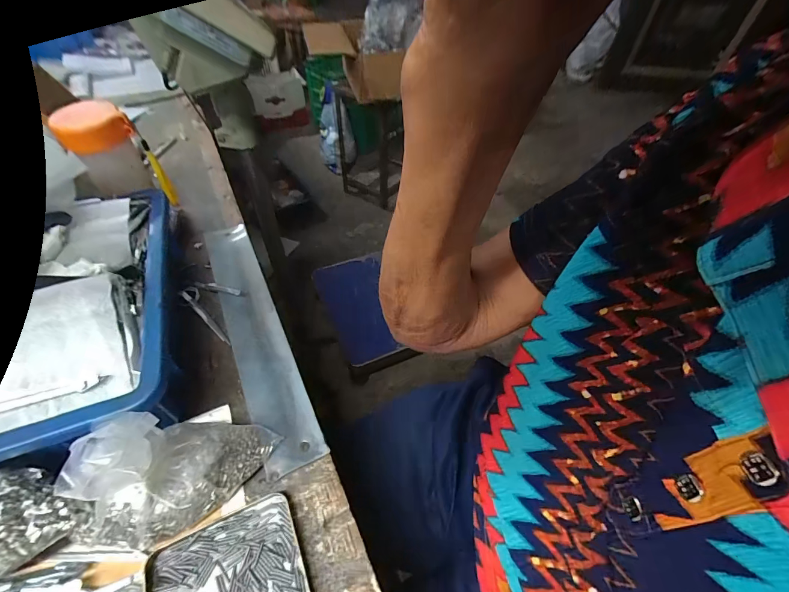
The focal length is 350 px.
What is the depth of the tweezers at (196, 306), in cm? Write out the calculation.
Edges: (183, 287), (229, 345)
Actual size parallel to the image plane ≈ 8.2 cm
Apparent size = sqrt((229 - 183)^2 + (345 - 287)^2) = 74 px
Distance from the camera = focal length * actual size / apparent size = 350 * 8.2 / 74 = 38.8 cm
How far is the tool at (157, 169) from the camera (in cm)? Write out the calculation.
Edges: (130, 120), (177, 207)
Actual size parallel to the image plane ≈ 13.5 cm
Apparent size = sqrt((177 - 130)^2 + (207 - 120)^2) = 99 px
Distance from the camera = focal length * actual size / apparent size = 350 * 13.5 / 99 = 47.7 cm
